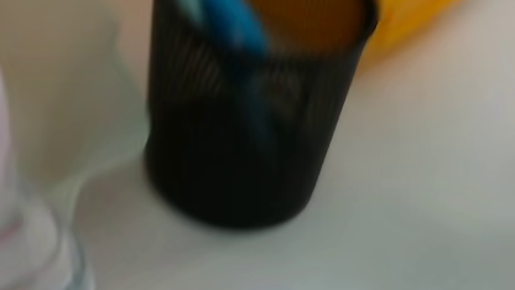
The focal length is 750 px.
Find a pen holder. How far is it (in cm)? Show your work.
Pixel: (255, 104)
Edges: (149, 81), (349, 87)
Size in the image = sqrt((349 - 149)**2 + (87 - 81)**2) = 200 px
True size ~ 7.8 cm
Depth = focal length * true size / size in the image = 750 * 7.8 / 200 = 29.2 cm
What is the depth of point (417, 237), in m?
0.352
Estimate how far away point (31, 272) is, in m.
0.147
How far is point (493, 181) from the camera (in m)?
0.387
